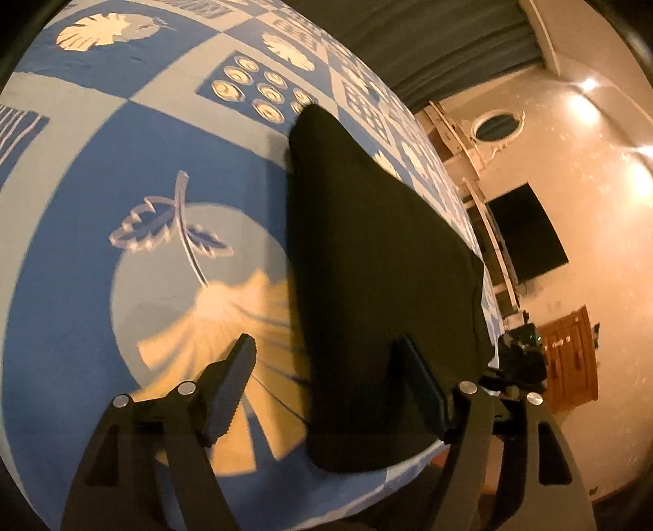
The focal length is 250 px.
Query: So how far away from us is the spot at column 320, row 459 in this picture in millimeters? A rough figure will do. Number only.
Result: 106
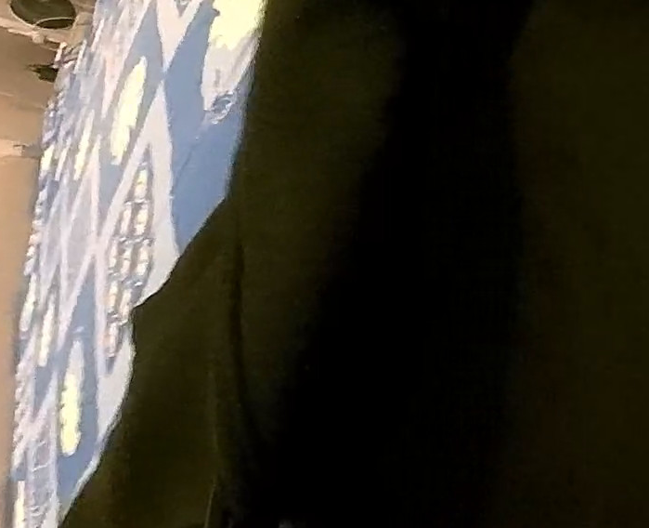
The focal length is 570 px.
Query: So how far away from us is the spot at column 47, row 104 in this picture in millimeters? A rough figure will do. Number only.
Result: 1685
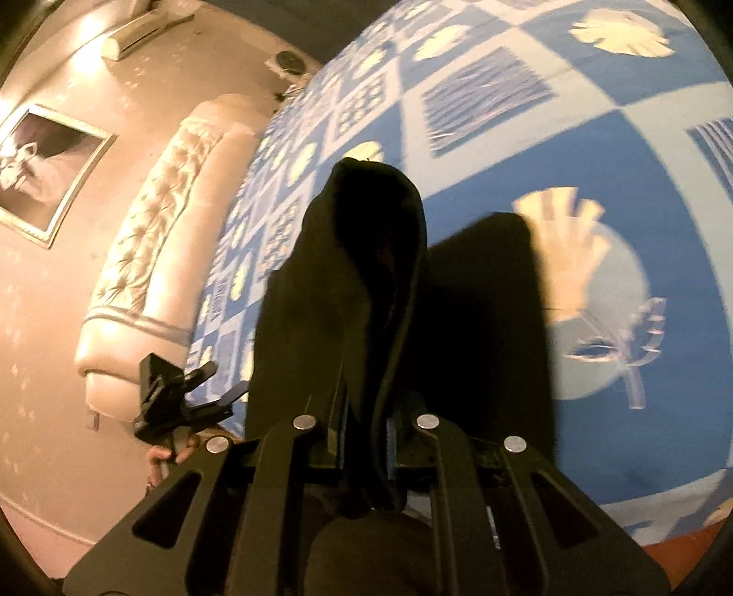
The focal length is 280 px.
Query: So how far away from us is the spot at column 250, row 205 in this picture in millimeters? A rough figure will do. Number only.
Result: 987
